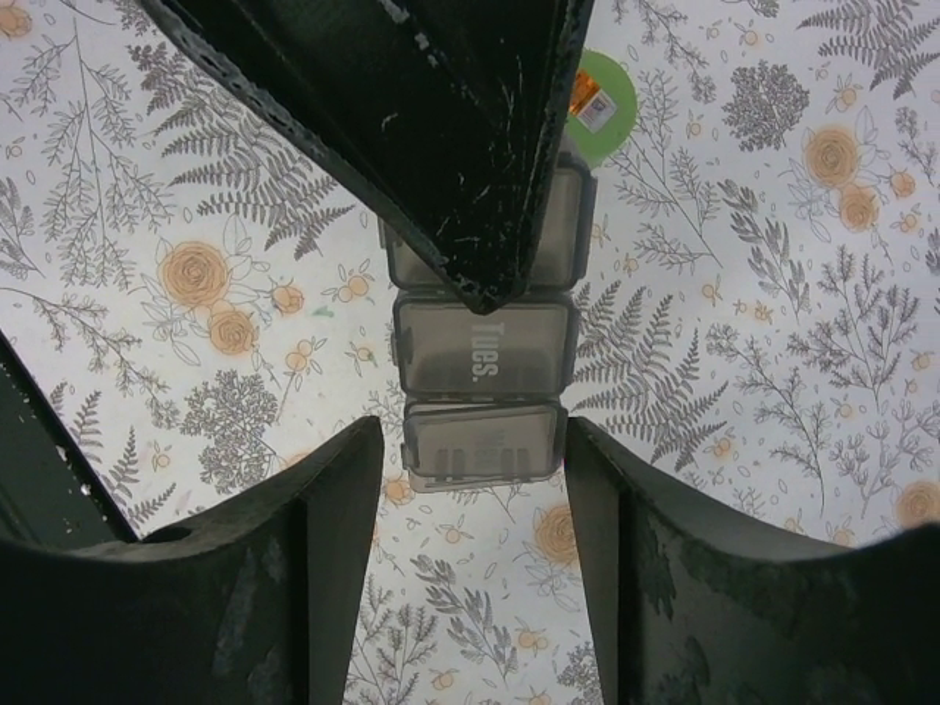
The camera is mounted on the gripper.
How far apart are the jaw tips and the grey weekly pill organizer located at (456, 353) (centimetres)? approx. 3.0 centimetres
